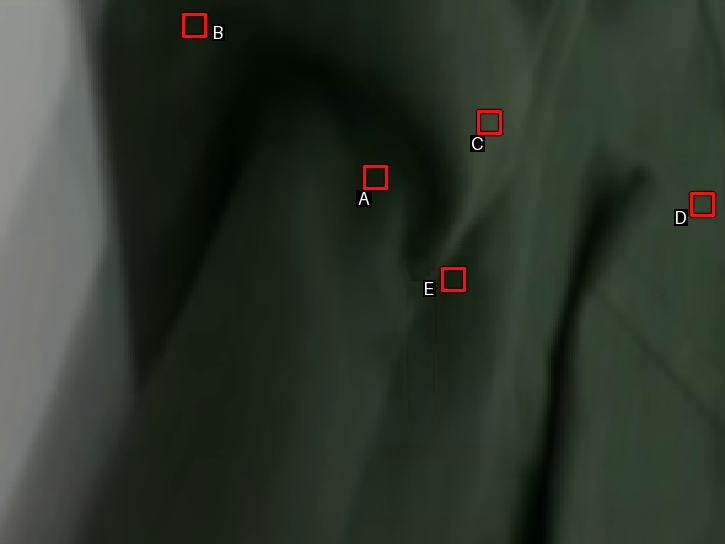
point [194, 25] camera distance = 0.140 m
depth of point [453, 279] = 0.150 m
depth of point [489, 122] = 0.146 m
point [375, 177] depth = 0.147 m
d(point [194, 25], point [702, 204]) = 0.112 m
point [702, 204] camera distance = 0.228 m
